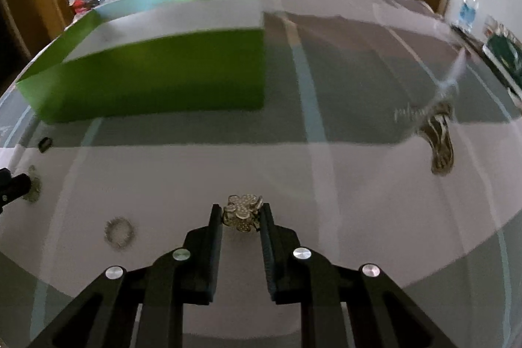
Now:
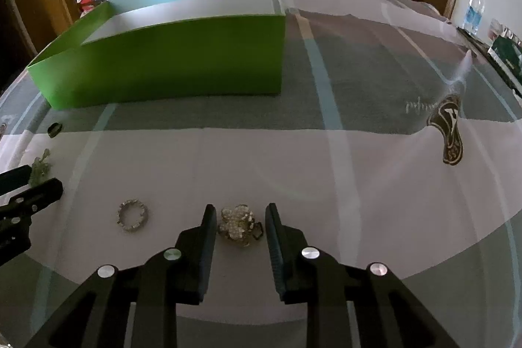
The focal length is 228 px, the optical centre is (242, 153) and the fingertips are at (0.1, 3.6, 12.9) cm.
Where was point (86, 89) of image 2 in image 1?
[73, 104]
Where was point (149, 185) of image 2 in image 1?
[134, 203]
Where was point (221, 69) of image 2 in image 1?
[202, 85]
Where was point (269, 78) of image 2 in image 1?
[252, 91]
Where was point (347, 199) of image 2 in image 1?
[328, 217]
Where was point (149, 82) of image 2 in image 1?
[133, 98]
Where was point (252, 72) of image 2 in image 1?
[234, 87]
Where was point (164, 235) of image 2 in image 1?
[150, 251]
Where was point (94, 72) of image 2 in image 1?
[80, 87]
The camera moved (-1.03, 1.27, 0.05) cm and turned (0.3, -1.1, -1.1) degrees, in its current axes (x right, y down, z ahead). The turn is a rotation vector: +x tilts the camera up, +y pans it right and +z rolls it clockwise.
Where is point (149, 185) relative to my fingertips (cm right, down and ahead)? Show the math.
Same point in image 1: (134, 203)
Lens distortion: too large to triangulate
Depth: about 14.8 cm
Right of the camera: about -6.5 cm
Down from the camera: about 2.2 cm
From the fingertips = (right, down, depth) - fingertips = (-6.5, 2.2, 14.8) - (0.1, 3.6, 12.9) = (-6.6, -1.4, 1.9) cm
Between the fingers? no
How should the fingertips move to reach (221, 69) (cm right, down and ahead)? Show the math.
Same point in image 1: (202, 85)
Lens distortion: small
With the camera's turn undone = (202, 85) rotated by (-0.3, 1.1, 1.1) degrees = (208, 86)
Parallax in y = 86 - 69 = 17 px
Pixels from centre = 86 - 153 = -67 px
Depth = (focal length * move down - pixels from centre * move ahead) / parallax = (228 * 1.27 - (-67) * 0.05) / 17 = (289.56 - (-3.35)) / 17 = 292.91 / 17 = 17.2 cm
Right of the camera: about -1.6 cm
Down from the camera: about -6.6 cm
From the fingertips = (right, down, depth) - fingertips = (-1.6, -6.6, 17.2) - (0.1, 3.6, 12.9) = (-1.7, -10.2, 4.3) cm
Between the fingers? no
